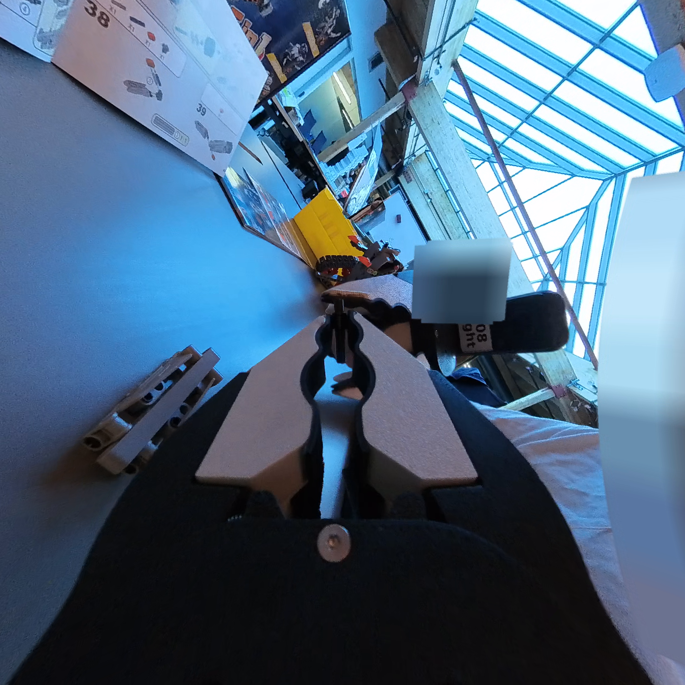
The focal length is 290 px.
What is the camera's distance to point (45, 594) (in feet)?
0.263

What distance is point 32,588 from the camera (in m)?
0.079

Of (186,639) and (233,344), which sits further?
(233,344)

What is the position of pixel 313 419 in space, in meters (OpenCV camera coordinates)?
(-0.008, 0.021, 0.078)

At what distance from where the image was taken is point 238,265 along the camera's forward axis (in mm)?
289

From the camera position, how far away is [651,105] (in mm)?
4322

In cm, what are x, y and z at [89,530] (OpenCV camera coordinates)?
(-8.4, 6.2, 9.5)

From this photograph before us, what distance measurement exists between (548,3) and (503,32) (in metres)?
0.842

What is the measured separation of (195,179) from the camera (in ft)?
0.986

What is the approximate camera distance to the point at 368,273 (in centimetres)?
52.6

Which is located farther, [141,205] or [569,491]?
[569,491]

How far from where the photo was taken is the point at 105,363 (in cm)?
12.6

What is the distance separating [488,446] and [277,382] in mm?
62

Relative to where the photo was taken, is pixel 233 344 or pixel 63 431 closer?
pixel 63 431

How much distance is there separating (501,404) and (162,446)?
5.062 ft

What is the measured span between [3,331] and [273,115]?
3139mm

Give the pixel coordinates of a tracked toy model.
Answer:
(355, 263)

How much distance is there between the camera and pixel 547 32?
4.476m
